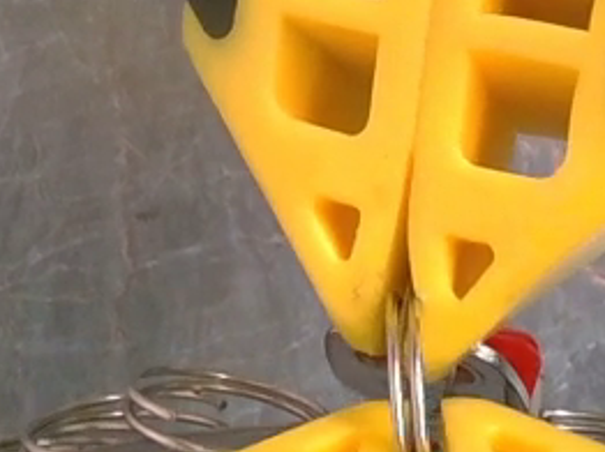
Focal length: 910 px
Is point column 1, row 33 or is point column 326, row 383 the farther one from the camera? Reply in plain English.
Answer: Comparing how far point column 1, row 33 and point column 326, row 383 are from the camera, the farther is point column 1, row 33.
Point column 539, row 220 or point column 114, row 298: which one is nearer the camera? Reply in plain English.
Answer: Comparing how far point column 539, row 220 and point column 114, row 298 are from the camera, the nearer is point column 539, row 220.
is point column 250, row 250 behind point column 585, row 141 depth-wise
Answer: yep
